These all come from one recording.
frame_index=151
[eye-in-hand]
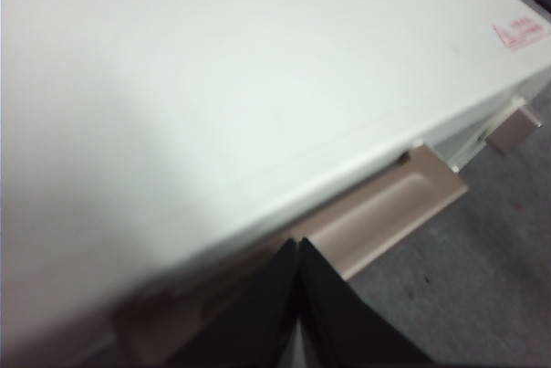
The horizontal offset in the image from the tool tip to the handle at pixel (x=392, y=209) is 33 mm right.
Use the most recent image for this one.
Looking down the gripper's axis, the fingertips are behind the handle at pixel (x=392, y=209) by 29 mm.
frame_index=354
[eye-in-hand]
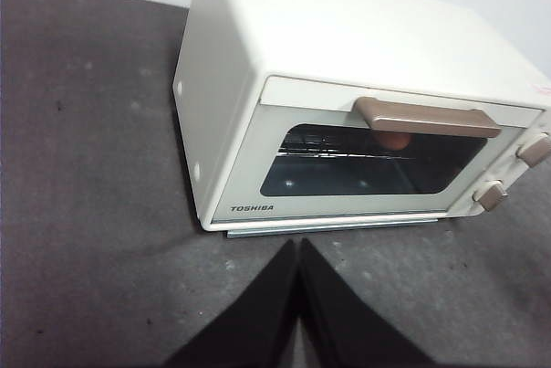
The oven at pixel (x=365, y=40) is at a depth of 341 mm.
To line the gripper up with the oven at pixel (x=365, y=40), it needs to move 54 mm right.
